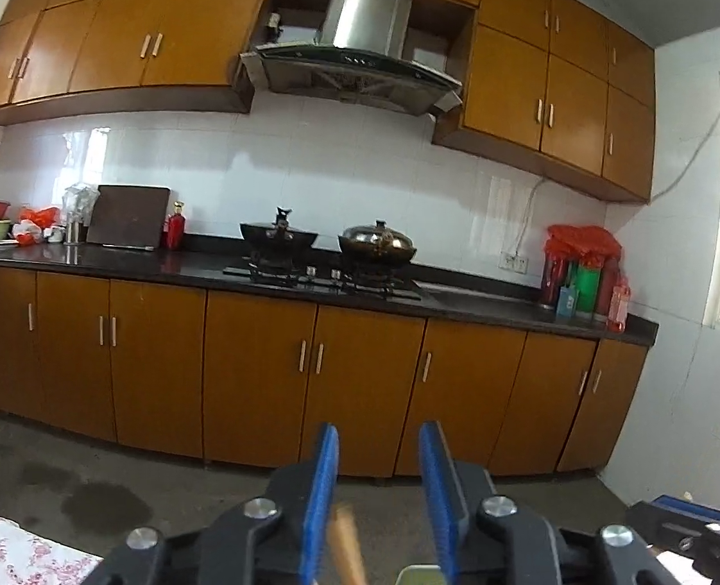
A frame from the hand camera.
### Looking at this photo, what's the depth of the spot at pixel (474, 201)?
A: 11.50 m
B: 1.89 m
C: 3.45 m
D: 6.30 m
B: 1.89 m

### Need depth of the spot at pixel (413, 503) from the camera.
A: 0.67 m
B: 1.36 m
B: 1.36 m

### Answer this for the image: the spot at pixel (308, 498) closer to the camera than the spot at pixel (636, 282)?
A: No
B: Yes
B: Yes

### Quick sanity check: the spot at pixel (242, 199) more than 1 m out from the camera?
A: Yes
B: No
A: Yes

